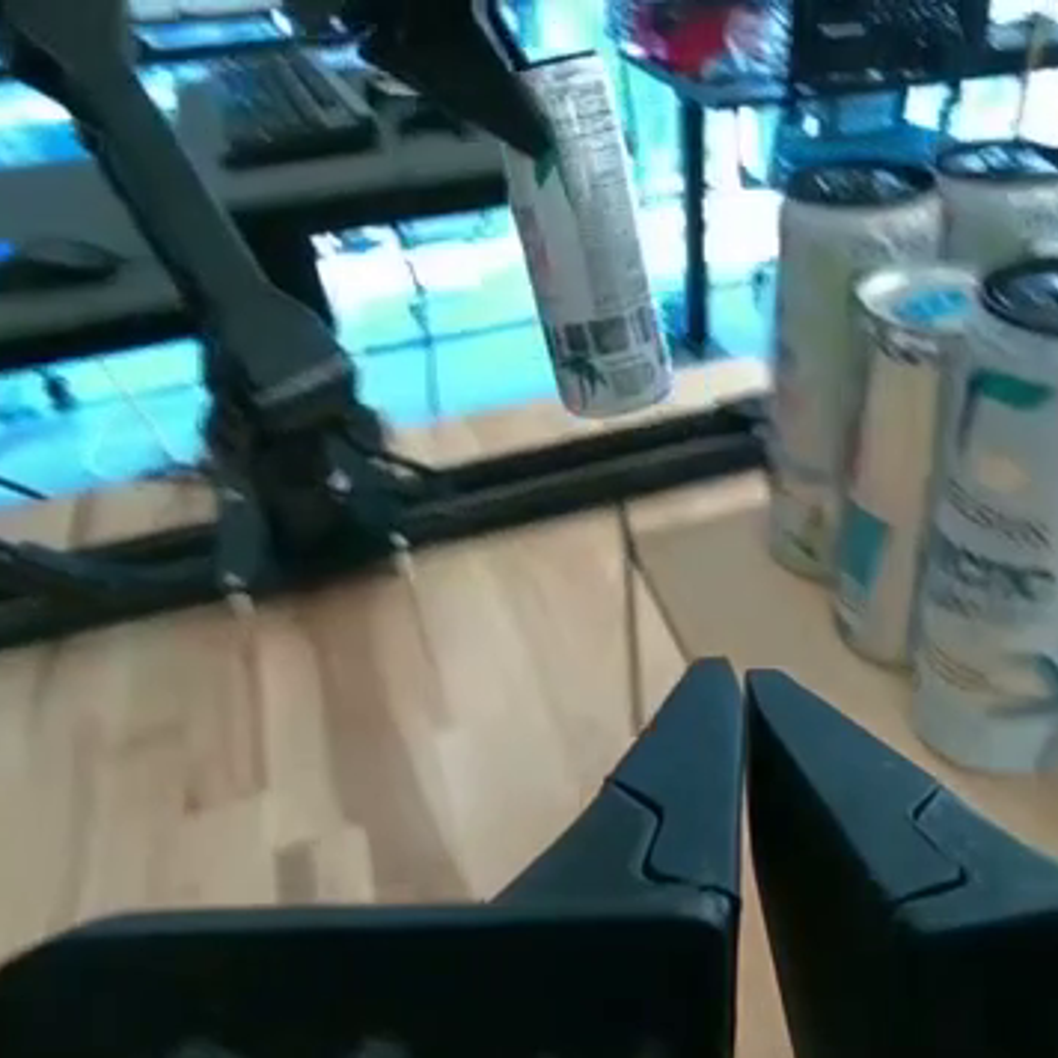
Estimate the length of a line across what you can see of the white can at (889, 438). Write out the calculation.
True size ≈ 13.7 cm
Edge pixels: (850, 645), (922, 268)
Apparent size = √((922 - 850)² + (645 - 268)²) = 384 px
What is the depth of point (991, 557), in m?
0.265
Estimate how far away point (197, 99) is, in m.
1.059
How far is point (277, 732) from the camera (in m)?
0.540
